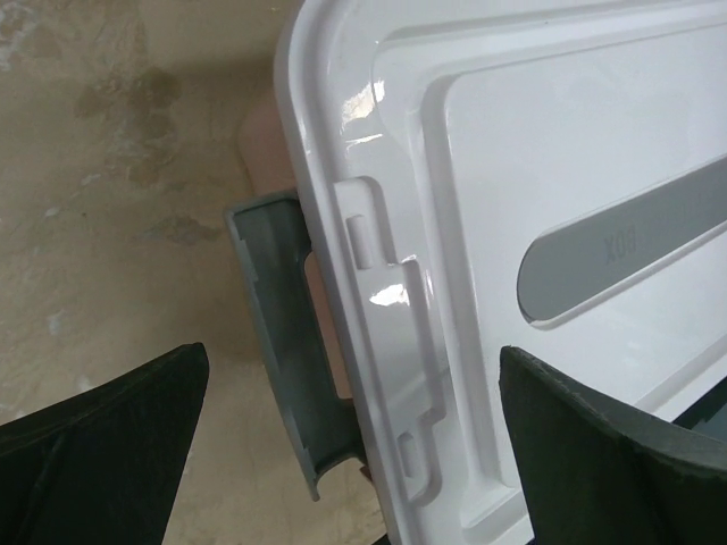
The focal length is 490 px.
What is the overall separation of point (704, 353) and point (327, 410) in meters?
0.199

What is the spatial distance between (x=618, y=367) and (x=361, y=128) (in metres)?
0.152

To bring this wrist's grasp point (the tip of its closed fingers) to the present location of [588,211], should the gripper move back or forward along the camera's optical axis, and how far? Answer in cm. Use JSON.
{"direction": "forward", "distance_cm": 3.1}

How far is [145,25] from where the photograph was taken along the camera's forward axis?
234 mm

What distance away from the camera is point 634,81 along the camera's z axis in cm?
18.0

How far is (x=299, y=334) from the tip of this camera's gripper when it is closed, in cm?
1.8

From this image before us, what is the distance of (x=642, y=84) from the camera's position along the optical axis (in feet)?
0.600

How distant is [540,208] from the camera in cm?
16.6

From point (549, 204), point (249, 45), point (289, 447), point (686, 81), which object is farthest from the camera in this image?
point (289, 447)

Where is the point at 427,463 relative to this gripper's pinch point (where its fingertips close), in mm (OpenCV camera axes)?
(25, 38, 12)

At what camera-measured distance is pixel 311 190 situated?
128 millimetres

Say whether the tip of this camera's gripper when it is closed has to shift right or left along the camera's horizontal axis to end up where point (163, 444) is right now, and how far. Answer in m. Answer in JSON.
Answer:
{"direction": "left", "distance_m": 0.044}

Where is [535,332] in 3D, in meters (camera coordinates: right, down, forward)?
(0.062, 0.022, 0.175)

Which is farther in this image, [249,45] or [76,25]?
[249,45]

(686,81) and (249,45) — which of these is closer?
(686,81)

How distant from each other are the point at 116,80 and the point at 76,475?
205 mm

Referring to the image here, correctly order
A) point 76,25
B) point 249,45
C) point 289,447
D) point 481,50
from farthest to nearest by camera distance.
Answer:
point 289,447
point 249,45
point 76,25
point 481,50

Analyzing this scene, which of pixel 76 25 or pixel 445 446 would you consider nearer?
pixel 445 446

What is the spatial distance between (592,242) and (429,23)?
102 millimetres

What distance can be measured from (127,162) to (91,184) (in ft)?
0.063

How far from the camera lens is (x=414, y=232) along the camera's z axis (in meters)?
0.141

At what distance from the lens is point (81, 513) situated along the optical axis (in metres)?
0.085

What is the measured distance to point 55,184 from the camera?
0.741 feet

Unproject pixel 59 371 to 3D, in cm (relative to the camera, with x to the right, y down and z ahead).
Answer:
(-14.7, 4.8, 23.9)

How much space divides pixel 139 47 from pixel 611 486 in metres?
0.257

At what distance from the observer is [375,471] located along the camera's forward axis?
15.7 centimetres

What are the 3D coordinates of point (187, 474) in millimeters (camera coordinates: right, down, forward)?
(-100, 115, 280)
